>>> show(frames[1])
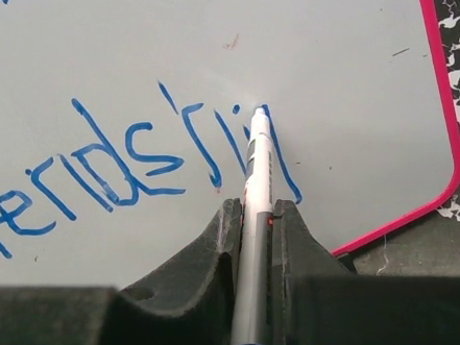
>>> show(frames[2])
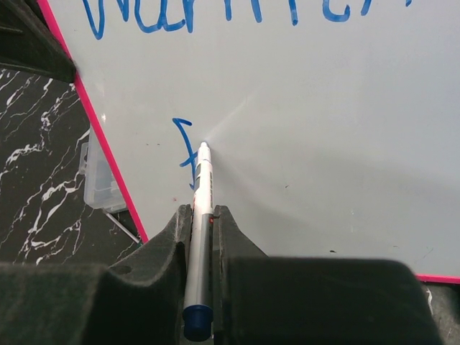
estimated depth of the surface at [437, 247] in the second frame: 21.2 cm.
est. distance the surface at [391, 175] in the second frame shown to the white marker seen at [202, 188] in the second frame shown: 11.6 cm.
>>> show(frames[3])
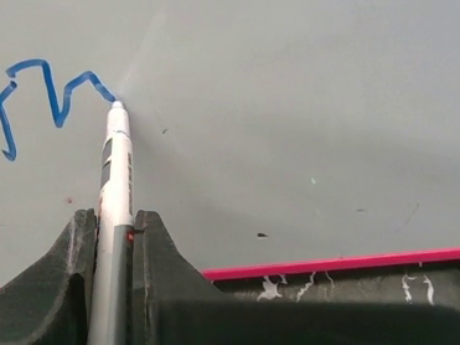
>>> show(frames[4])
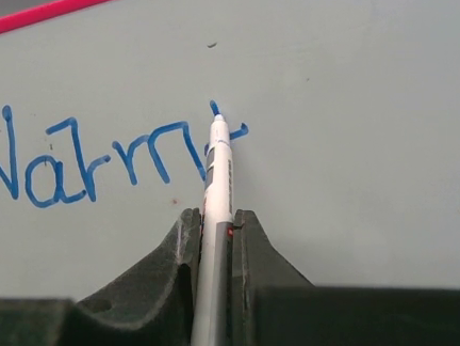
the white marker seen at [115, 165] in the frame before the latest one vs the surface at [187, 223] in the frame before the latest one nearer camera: The white marker seen at [115, 165] in the frame before the latest one.
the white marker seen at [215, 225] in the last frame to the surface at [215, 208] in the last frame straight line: 1.1 cm.
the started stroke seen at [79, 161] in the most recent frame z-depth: 21.0 cm.
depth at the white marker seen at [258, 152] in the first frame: 16.8 cm.
